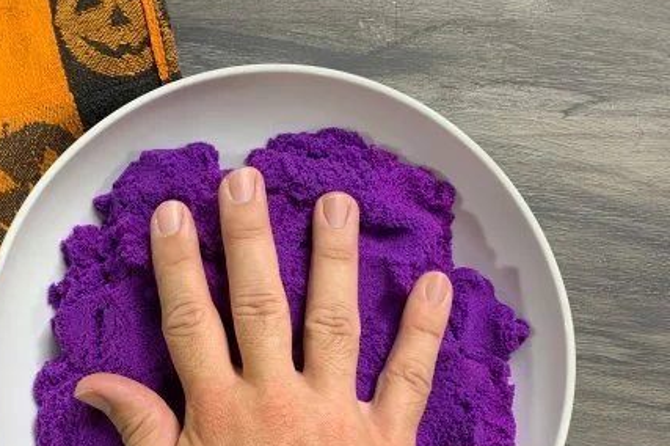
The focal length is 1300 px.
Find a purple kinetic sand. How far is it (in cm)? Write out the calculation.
Position in the image: (388, 275)
Edge pixels: (58, 341), (524, 322)
Span in the image = sqrt((524 - 58)**2 + (341 - 322)**2) = 466 px
True span ~ 19.9 cm
Depth = focal length * true span / span in the image = 1300 * 19.9 / 466 = 55.5 cm
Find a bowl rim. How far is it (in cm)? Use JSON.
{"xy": [253, 73], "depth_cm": 55.3}
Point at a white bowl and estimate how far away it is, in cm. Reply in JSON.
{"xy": [240, 131], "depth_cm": 57.3}
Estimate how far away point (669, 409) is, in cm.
60.0
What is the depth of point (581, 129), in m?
0.594
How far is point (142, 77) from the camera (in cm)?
58.5
